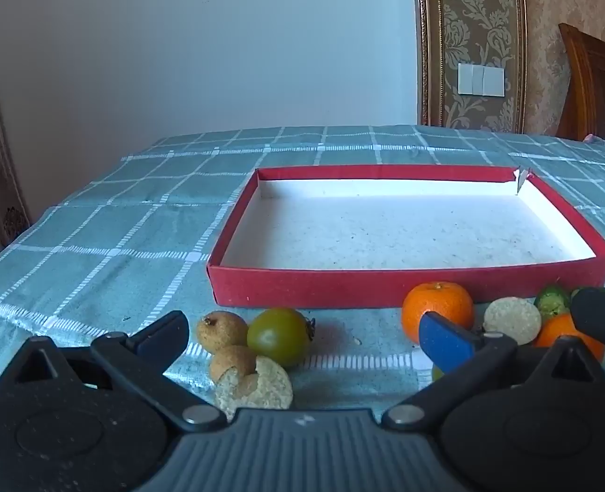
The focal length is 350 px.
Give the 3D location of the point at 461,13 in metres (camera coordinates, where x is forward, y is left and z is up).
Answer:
(0.719, -0.430, 0.620)

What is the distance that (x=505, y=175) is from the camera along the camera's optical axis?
354 millimetres

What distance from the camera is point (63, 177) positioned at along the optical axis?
84.3 cm

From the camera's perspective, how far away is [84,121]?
0.784 meters

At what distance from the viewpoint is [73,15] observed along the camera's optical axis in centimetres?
63.0

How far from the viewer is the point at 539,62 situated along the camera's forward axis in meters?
0.858

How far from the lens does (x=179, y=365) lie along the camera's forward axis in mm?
191

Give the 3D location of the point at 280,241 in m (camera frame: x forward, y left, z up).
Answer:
(0.300, 0.019, 0.004)

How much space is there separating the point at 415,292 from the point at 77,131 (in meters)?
0.979

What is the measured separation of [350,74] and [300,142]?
378 mm

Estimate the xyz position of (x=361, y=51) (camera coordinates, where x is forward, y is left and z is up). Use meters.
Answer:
(0.800, -0.153, 0.503)

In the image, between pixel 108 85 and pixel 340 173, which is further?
pixel 108 85

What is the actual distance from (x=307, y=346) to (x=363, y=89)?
32.73 inches

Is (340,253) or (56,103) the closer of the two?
(340,253)

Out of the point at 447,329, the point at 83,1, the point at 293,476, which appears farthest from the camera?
the point at 83,1

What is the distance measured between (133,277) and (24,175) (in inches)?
36.11

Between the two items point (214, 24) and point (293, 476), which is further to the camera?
point (214, 24)

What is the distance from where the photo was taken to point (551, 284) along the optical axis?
0.189 m

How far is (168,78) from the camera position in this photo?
780mm

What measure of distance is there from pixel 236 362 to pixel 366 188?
0.256 m

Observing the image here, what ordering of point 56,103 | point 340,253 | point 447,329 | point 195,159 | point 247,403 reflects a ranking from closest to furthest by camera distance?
1. point 447,329
2. point 247,403
3. point 340,253
4. point 195,159
5. point 56,103

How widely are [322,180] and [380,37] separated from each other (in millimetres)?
655

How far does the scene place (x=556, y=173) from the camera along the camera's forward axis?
0.429 metres
